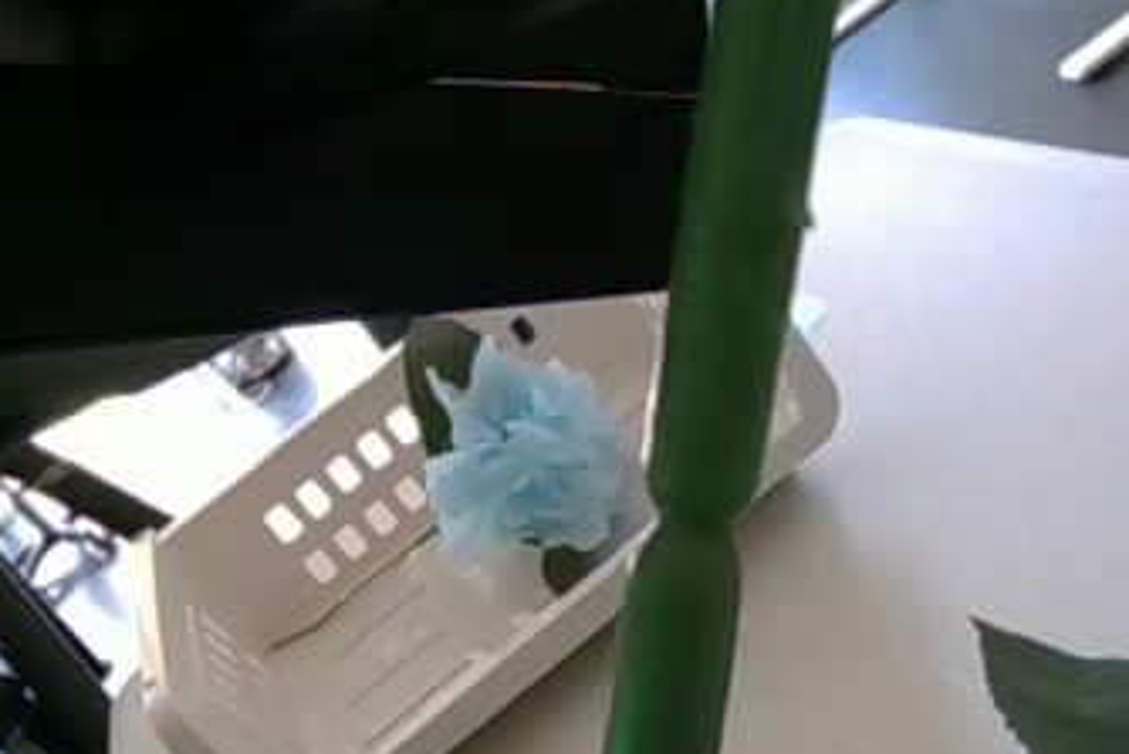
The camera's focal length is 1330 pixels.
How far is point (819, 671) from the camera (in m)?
0.575
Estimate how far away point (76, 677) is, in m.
1.076
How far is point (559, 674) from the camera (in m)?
0.684
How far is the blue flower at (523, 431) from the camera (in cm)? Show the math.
Physical size ~ 10.3 cm
Edge pixels: (518, 360), (533, 542)
Apparent size = sqrt((533 - 518)**2 + (542 - 360)**2) = 183 px
Depth = focal length * physical size / apparent size = 1330 * 10.3 / 183 = 74.9 cm
